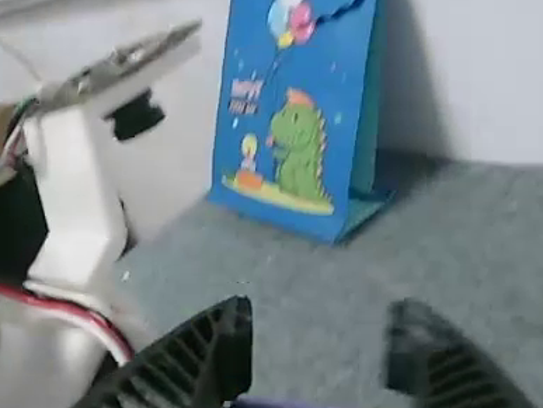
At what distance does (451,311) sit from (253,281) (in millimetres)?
188

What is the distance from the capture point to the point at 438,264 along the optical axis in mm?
477

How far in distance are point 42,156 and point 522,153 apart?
1.540ft

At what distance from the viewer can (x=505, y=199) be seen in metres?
0.509

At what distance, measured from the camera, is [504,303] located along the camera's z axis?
0.419 meters

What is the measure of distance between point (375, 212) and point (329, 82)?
0.407 ft

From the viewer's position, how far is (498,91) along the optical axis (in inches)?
20.31

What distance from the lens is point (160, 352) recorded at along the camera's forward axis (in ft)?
0.341

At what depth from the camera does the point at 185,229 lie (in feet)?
2.255

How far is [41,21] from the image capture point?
1026mm

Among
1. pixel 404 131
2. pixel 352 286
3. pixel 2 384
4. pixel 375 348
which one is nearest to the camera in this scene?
pixel 2 384

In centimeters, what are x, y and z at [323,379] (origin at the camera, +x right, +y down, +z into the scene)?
(3.5, 11.9, 43.0)

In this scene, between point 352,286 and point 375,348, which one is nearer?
point 375,348

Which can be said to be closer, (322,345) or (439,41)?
(322,345)

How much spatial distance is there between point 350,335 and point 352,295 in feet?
0.138

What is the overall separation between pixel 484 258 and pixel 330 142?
0.541 ft

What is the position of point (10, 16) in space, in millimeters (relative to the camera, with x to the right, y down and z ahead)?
(-438, -317, 1090)

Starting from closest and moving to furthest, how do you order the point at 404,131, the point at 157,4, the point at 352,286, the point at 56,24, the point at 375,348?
the point at 375,348 < the point at 352,286 < the point at 404,131 < the point at 157,4 < the point at 56,24

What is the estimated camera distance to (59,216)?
0.152m

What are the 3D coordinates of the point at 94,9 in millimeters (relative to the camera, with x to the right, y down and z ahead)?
(-243, -269, 885)

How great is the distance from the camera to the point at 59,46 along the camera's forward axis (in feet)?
3.399

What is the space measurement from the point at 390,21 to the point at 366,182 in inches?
5.65
